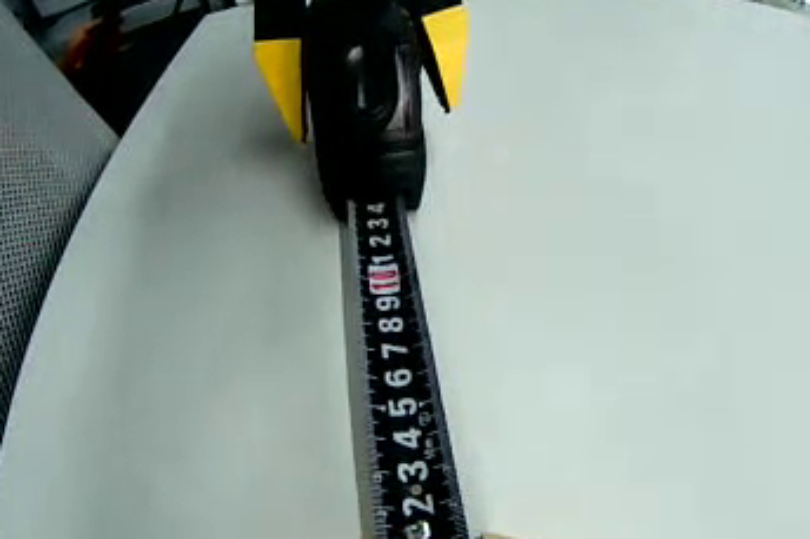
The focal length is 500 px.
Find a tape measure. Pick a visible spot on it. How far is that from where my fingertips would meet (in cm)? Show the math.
Where the fingertips would meet: at (429, 536), depth ≈ 12.5 cm
Tape measure: at (413, 476), depth ≈ 12.5 cm
Ahead = object depth − fingertip depth = 12.5 − 12.5 = 0.0 cm
Right of the fingertips ≈ -0.4 cm
Down from the fingertips ≈ -1.8 cm
Distance = √(ahead² + right² + down²) = √(0.0² + (-0.4)² + (-1.8)²) = 1.8 cm
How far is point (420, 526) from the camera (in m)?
0.12
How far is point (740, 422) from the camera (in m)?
0.14
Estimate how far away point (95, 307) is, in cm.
19.1
